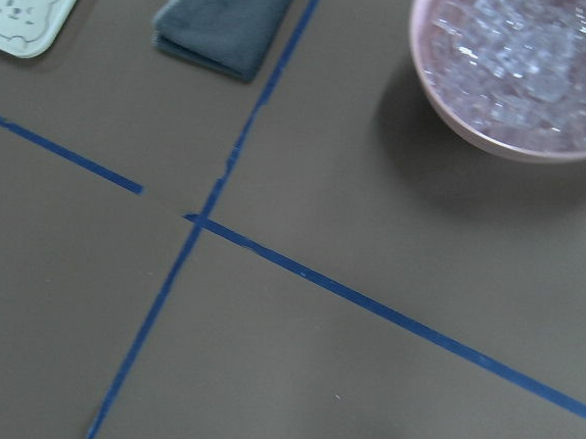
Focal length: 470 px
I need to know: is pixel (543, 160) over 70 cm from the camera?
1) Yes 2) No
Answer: 2
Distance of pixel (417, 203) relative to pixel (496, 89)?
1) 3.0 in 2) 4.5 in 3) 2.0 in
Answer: 2
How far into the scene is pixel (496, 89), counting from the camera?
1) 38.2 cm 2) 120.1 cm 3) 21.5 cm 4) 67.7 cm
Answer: 1
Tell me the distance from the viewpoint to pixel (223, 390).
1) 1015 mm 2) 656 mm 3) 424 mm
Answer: 3
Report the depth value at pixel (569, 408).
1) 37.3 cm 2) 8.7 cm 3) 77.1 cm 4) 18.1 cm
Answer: 1
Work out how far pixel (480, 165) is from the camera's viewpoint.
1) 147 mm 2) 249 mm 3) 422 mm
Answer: 3
